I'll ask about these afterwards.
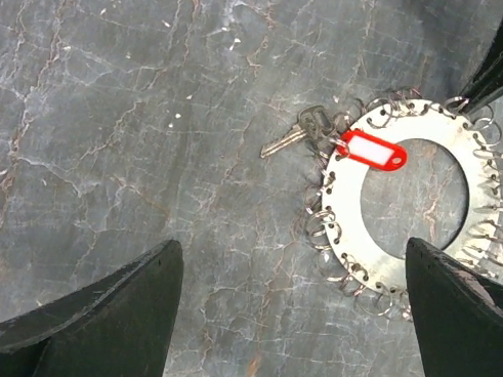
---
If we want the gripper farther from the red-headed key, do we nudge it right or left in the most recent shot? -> Left
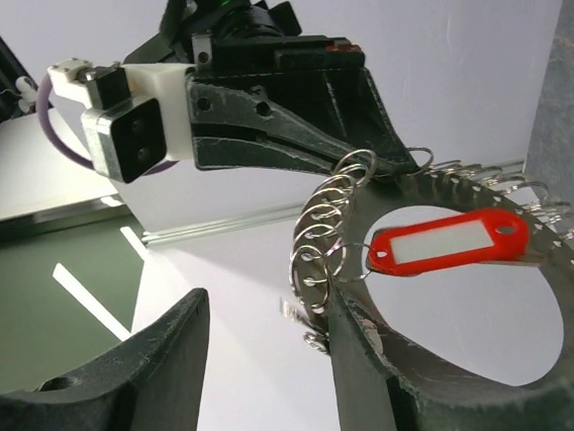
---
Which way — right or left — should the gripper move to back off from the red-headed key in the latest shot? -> Left
